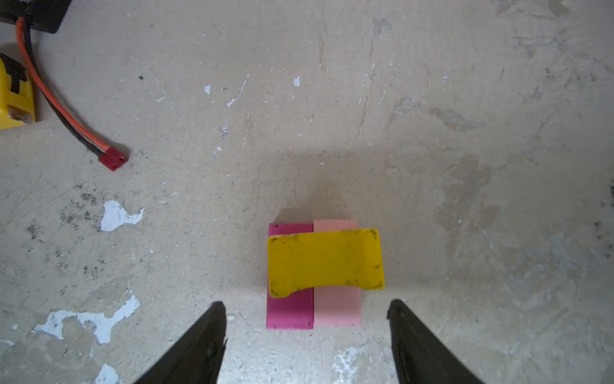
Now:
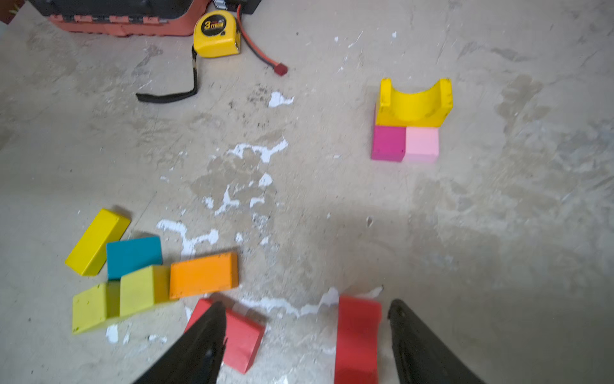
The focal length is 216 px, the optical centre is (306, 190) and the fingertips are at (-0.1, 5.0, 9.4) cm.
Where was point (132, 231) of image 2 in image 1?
out of view
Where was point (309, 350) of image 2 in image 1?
out of view
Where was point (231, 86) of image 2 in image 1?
[29, 192]
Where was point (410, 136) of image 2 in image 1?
[319, 298]
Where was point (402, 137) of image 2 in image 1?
[308, 300]
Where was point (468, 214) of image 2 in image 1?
out of view
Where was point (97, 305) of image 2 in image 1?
out of view
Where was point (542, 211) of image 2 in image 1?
[489, 374]
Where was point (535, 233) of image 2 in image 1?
out of view
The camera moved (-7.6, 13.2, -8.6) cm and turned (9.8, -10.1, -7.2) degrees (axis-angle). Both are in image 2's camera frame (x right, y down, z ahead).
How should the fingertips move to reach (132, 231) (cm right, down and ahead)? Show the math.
Same point in image 1: out of view, so can't triangulate
Depth by eye: about 22.8 cm
Right of the camera: about -18.4 cm
Down from the camera: about 4.0 cm
Offset = (right, down, depth) - fingertips = (-18.4, 4.0, 22.8) - (-0.1, 5.0, 9.4) = (-18.3, -1.0, 13.4) cm
If I closed now, would that point be between the fingertips? no
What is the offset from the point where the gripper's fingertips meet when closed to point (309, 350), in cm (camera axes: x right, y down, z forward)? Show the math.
Same point in image 1: out of view, so can't triangulate
Depth by eye: about 17.3 cm
Right of the camera: about 0.2 cm
Down from the camera: about 11.9 cm
Offset = (right, down, depth) - fingertips = (0.2, 11.9, 17.3) - (-0.1, 5.0, 9.4) = (0.3, 6.9, 7.9) cm
If I closed now, would that point be between the fingertips? no
